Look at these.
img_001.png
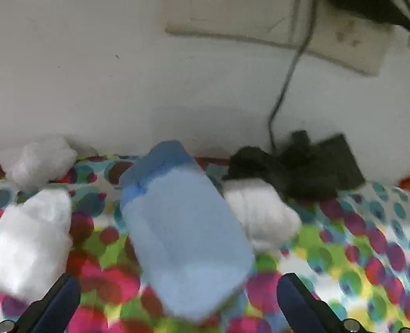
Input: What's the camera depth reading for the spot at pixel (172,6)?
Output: approximately 13 centimeters
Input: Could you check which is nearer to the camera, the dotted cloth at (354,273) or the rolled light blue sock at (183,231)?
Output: the rolled light blue sock
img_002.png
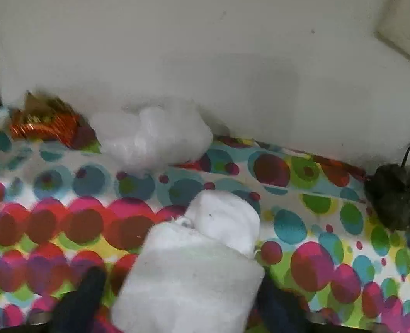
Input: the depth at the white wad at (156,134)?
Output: approximately 14 centimeters
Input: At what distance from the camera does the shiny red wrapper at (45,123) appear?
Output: approximately 16 centimeters
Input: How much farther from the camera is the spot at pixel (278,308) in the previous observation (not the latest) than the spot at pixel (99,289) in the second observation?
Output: 5 centimeters
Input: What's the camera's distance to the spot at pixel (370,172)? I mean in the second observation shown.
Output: approximately 19 centimeters
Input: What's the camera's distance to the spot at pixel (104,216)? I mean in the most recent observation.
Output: approximately 14 centimeters
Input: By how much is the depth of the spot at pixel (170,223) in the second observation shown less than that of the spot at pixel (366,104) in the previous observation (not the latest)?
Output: 8 centimeters
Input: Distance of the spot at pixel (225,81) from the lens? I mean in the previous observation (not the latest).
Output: approximately 17 centimeters
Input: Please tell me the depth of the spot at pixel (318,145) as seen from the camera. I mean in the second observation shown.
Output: approximately 18 centimeters
